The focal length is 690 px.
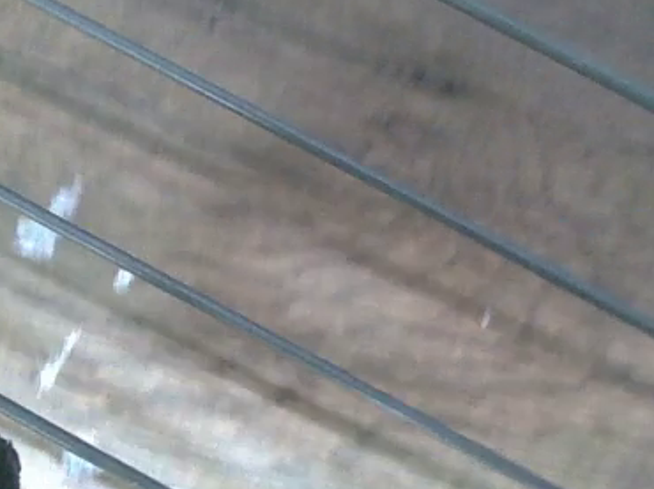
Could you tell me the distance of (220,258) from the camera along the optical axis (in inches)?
5.02

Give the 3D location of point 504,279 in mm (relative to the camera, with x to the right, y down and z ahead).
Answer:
(32, 6, 126)

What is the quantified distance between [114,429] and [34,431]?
0.051 ft

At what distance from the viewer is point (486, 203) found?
0.125 meters

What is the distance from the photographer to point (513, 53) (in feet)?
0.399

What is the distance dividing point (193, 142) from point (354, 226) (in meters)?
0.033

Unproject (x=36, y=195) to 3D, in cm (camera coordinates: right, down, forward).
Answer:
(-5.4, -0.9, 12.7)

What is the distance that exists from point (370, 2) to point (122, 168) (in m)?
0.054

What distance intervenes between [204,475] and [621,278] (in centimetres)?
8.6

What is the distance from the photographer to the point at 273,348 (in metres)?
0.129

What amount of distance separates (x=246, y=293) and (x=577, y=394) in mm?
64

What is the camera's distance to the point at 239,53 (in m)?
0.123

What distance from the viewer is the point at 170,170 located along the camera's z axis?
12.6cm

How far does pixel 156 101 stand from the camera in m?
0.125

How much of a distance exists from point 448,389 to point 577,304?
0.028 meters

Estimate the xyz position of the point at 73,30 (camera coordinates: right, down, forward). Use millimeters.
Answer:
(-46, -39, 124)

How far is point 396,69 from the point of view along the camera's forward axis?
12.3cm

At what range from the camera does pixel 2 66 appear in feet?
0.410
